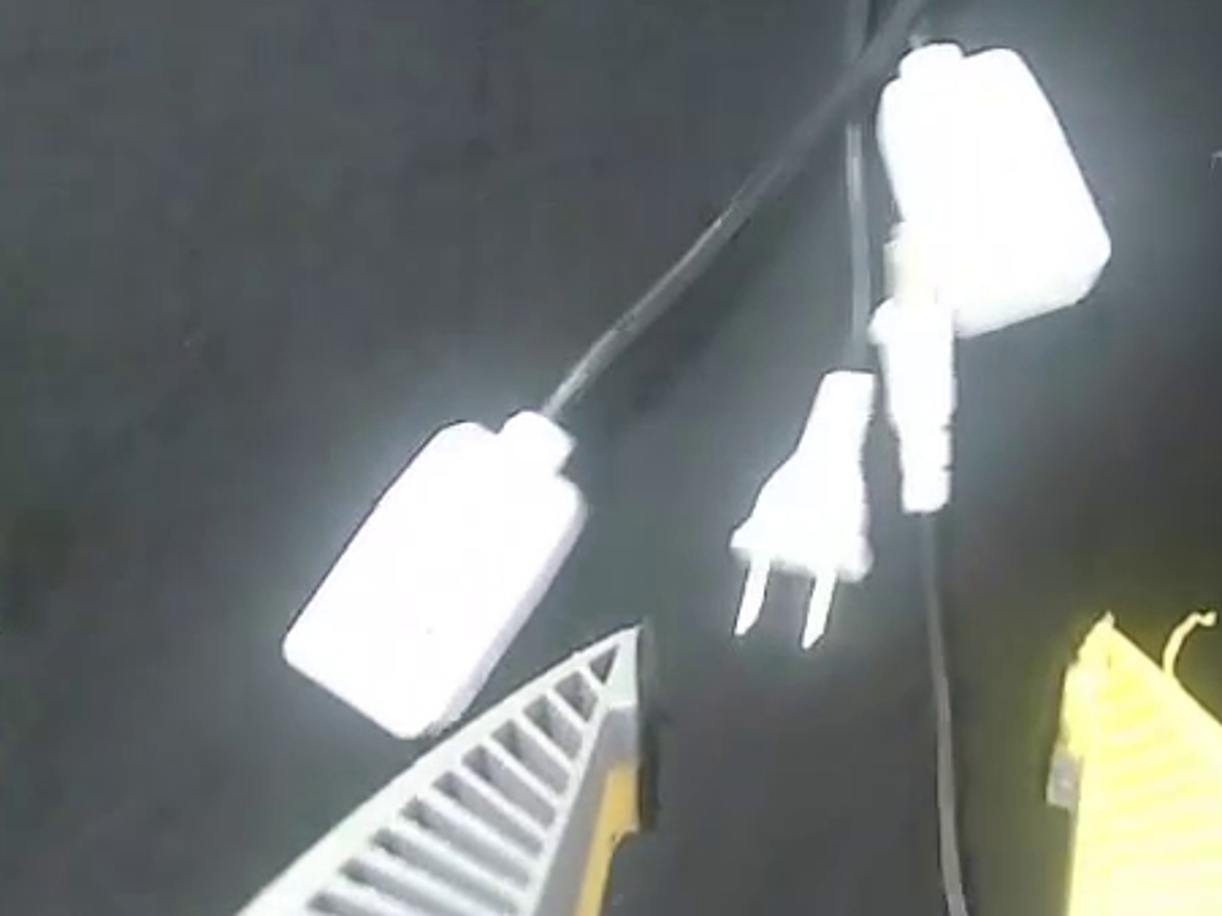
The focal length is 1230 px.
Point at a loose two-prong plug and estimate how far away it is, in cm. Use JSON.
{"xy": [814, 513], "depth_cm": 22.0}
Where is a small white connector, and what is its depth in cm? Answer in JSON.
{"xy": [914, 383], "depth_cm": 23.1}
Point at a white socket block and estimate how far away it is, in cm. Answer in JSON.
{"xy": [434, 570], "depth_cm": 20.7}
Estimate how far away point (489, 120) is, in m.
0.245
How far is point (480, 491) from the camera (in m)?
0.210
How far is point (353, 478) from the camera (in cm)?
23.1
